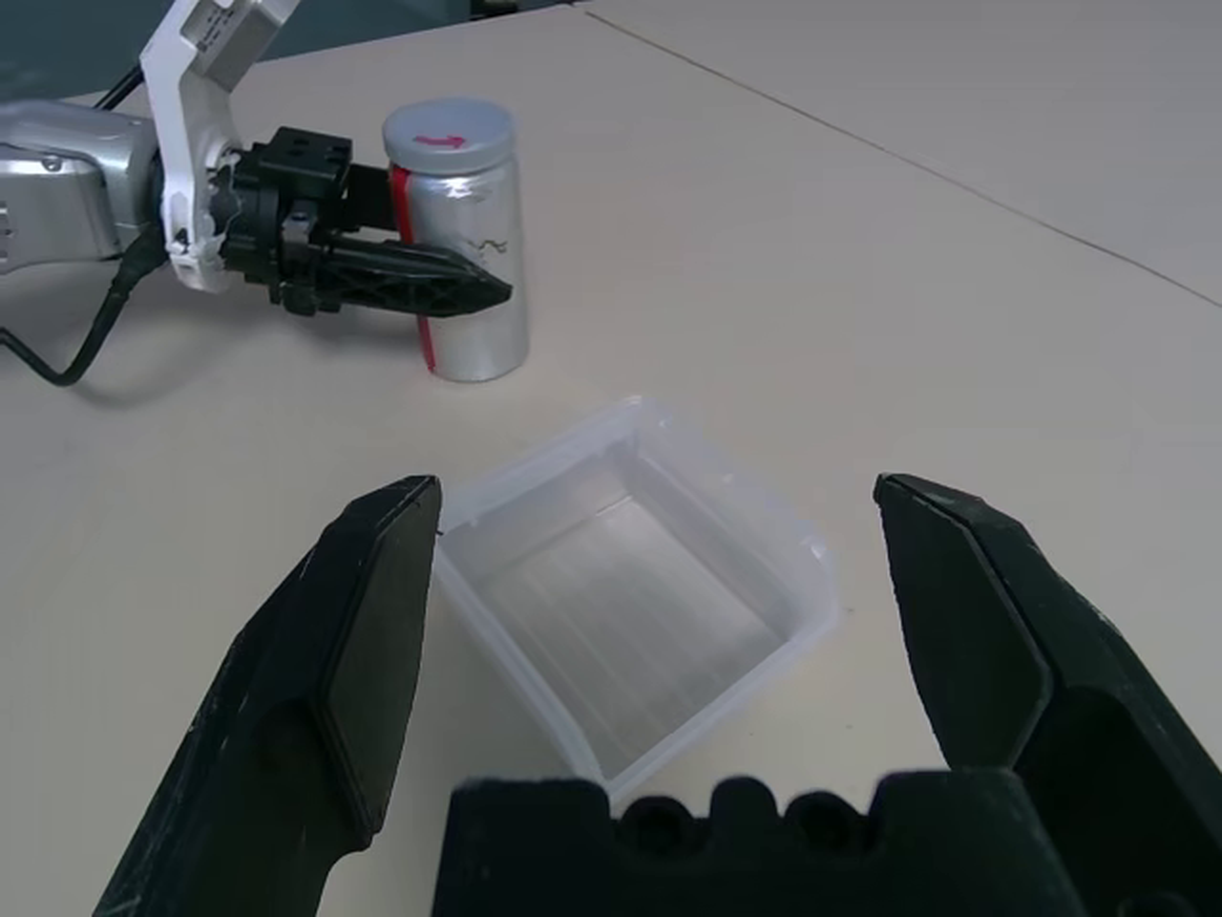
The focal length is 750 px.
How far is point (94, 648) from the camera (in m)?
0.266
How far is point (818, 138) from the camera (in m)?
0.566
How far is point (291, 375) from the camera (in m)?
0.375
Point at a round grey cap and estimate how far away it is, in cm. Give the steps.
Pixel: (440, 134)
Edge pixels: (384, 136), (512, 136)
Span in pixels = 512 − 384 = 128 px
True span ≈ 5.2 cm
Distance from the camera = focal length × true span / span in pixels = 750 × 5.2 / 128 = 30.5 cm
